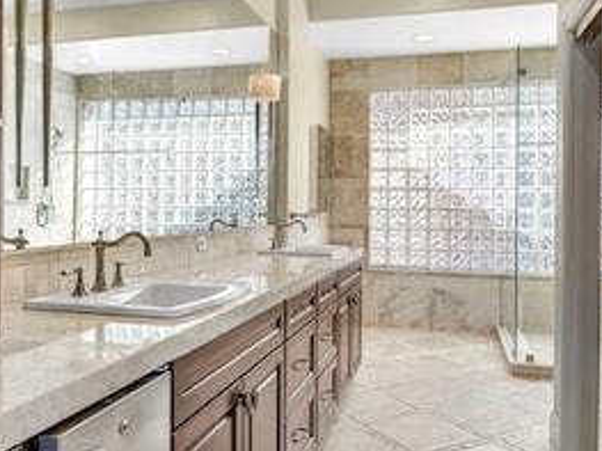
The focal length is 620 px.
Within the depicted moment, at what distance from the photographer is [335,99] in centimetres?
599

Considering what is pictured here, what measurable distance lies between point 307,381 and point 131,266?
35.4 inches

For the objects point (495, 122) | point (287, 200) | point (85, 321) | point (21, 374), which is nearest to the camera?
point (21, 374)

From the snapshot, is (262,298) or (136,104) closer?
(262,298)

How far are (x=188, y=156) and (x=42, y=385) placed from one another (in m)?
2.03

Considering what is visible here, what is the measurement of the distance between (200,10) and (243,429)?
2066 millimetres

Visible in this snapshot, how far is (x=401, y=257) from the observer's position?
5951 millimetres

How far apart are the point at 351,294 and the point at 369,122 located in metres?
2.61

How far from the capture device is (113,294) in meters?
1.93

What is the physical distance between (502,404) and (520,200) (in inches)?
67.7

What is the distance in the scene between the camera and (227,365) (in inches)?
67.1

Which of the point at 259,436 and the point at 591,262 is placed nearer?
the point at 259,436

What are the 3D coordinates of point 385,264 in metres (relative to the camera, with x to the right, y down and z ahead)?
(0.81, 0.37, 5.98)

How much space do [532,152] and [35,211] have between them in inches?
153

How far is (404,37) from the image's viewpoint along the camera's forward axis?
5.18 metres

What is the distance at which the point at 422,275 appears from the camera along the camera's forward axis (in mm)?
5886

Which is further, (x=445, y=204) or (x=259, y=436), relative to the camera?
(x=445, y=204)

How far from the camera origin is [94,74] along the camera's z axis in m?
2.10

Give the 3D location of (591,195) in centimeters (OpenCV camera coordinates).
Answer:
(132, -14, 284)

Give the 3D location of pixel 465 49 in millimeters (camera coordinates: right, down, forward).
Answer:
(1479, -1598, 5565)

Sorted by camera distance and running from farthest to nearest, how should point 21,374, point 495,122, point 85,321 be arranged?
point 495,122 > point 85,321 > point 21,374

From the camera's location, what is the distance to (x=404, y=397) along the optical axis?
3878mm

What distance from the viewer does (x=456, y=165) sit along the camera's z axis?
5768mm
